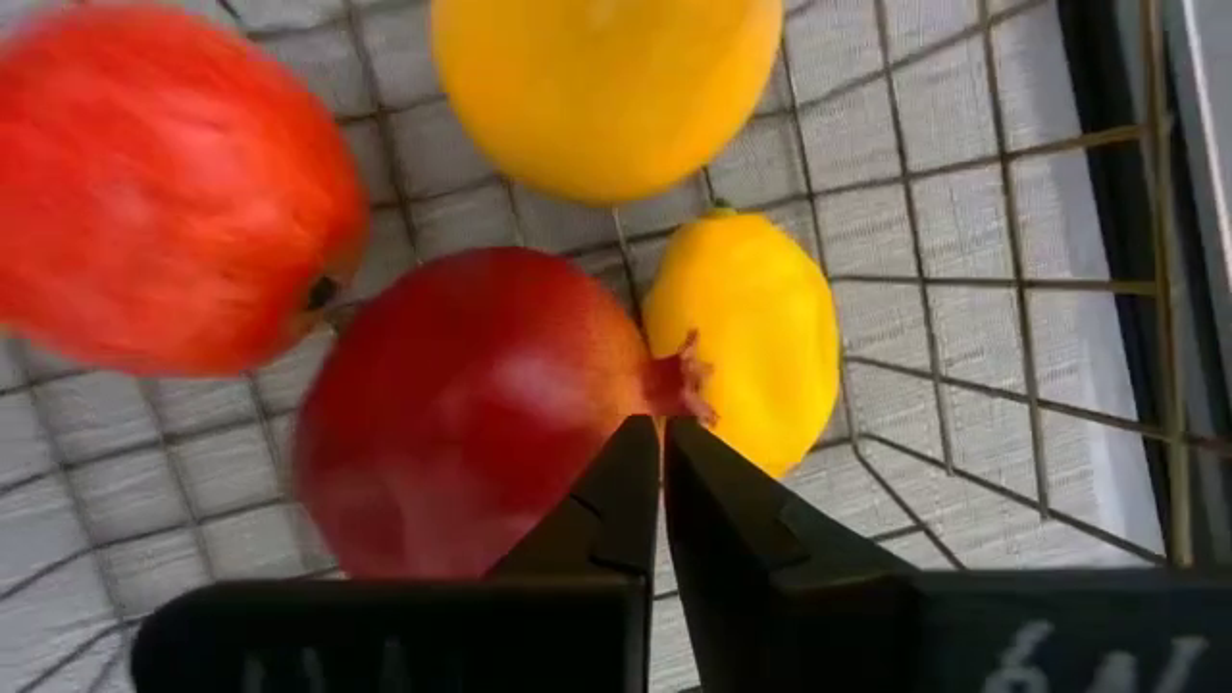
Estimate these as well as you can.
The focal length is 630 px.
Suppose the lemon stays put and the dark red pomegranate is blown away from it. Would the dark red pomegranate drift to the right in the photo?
no
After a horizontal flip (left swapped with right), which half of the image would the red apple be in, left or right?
right
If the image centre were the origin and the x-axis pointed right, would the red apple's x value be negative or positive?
negative
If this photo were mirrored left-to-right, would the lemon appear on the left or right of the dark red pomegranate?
left
